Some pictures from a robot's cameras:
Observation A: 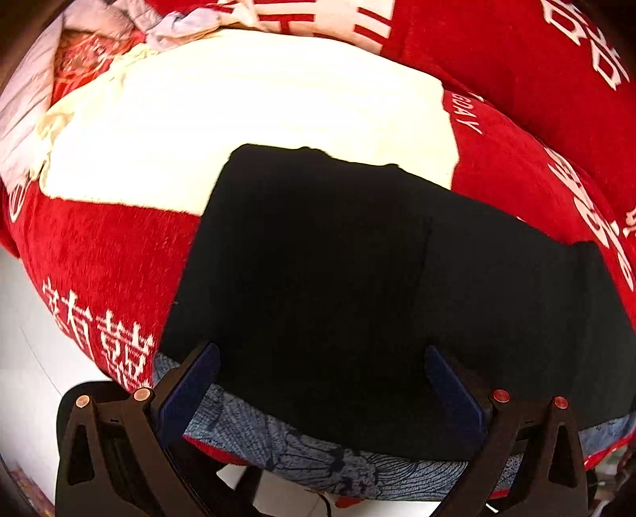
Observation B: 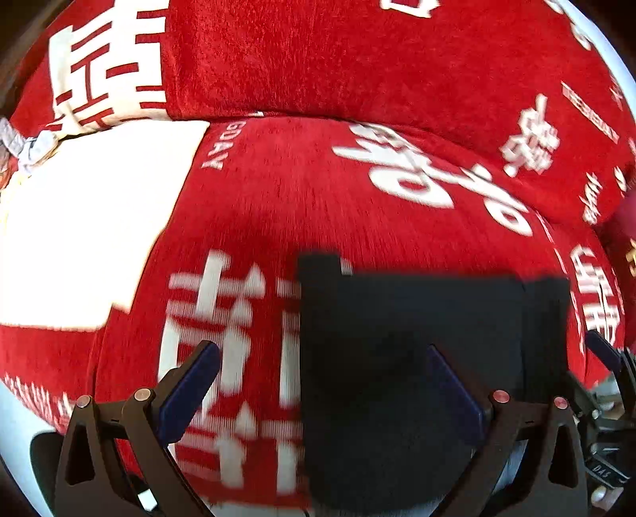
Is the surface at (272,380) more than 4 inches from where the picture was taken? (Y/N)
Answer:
Y
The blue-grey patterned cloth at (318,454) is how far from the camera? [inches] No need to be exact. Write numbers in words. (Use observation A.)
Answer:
four inches
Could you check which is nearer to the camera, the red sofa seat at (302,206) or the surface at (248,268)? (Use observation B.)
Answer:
the surface at (248,268)
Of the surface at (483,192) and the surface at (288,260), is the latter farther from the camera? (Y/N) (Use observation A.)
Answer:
N
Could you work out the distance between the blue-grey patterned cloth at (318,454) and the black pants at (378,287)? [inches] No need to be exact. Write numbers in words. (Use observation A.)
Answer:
four inches
